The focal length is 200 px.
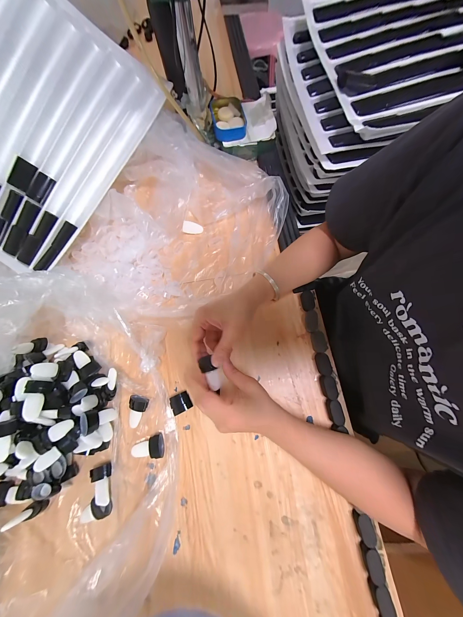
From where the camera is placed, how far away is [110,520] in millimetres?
317

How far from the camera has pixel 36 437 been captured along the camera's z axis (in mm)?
298

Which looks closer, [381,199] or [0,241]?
[381,199]

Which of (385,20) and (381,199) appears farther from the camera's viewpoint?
(385,20)

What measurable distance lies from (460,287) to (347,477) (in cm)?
24.7

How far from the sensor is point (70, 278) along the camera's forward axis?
0.975 feet

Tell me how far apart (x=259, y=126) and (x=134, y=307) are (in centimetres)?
47.2

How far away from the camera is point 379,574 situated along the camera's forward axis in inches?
10.39

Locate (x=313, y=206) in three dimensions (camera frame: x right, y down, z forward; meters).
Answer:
(0.191, -0.236, 0.462)

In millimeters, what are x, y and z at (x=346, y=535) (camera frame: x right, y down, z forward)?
(168, 331, 289)

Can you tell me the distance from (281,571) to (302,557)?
0.04 meters

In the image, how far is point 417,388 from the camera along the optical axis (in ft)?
0.71

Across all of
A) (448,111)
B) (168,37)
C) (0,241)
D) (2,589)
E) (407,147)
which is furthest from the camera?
(0,241)

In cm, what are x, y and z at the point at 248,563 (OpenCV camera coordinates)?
(2.4, 37.0, 28.9)

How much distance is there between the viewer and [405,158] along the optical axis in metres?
0.20

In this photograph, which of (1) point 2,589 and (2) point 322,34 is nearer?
(1) point 2,589

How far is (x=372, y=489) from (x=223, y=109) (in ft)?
2.33

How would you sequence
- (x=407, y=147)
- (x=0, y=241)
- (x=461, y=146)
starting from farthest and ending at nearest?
(x=0, y=241), (x=407, y=147), (x=461, y=146)

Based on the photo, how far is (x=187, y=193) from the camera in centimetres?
44.1

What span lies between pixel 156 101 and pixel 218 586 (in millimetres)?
858

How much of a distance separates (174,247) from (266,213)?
0.20 metres

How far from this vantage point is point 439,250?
0.560 feet

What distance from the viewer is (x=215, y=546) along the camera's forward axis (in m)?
0.29
